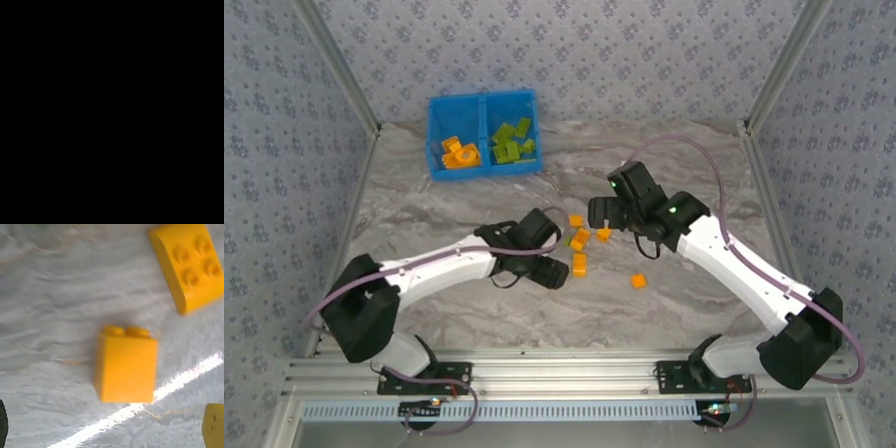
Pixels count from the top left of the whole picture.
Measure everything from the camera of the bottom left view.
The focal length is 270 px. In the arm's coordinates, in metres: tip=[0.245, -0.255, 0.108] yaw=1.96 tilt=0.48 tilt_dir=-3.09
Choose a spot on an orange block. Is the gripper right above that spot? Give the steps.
Orange block: pixel (126, 364)
Going straight down, the gripper lands at: (79, 368)
Error right in the picture ≈ 0.025 m
Error up in the picture ≈ 0.007 m
Picture right, in the arm's axes = (cos(yaw), sin(yaw)) = (cos(1.96), sin(1.96)) = (-0.379, 0.925)
Picture up, in the arm's axes = (-sin(yaw), cos(yaw)) = (-0.925, -0.379)
Move = error right × picture right + error up × picture up = 0.025 × (-0.379, 0.925) + 0.007 × (-0.925, -0.379) = (-0.016, 0.020) m
New position = tip + move = (0.245, -0.255) + (-0.016, 0.020) = (0.229, -0.235) m
Length of the move = √((-0.016)² + 0.020²) = 0.026 m
Lined up (within 0.02 m)? 0.026 ≥ 0.02, so no
